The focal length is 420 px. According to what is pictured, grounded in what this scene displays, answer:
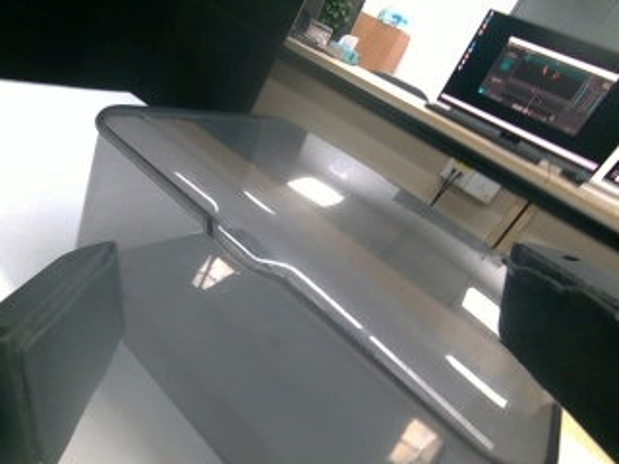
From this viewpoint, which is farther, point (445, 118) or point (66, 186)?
point (445, 118)

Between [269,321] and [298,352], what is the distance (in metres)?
0.016

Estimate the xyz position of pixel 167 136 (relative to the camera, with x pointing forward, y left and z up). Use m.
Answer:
(0.206, 0.072, 0.048)

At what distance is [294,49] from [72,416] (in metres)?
1.308

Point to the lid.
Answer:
[327, 240]

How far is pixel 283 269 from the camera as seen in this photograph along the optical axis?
15.2 cm

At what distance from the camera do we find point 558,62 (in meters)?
1.497

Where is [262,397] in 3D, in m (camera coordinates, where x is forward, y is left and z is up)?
(0.167, 0.019, -0.066)

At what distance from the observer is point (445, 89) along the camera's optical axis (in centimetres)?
171.0

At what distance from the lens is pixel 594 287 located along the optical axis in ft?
0.236

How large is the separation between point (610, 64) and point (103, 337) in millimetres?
1766

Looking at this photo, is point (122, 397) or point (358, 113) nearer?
point (122, 397)

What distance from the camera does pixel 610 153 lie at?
1.461 m

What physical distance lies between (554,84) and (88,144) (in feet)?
5.251

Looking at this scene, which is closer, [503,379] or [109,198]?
[503,379]

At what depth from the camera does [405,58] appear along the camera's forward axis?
4133mm

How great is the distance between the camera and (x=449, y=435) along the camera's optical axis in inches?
5.05

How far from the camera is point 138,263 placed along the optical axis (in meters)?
0.196
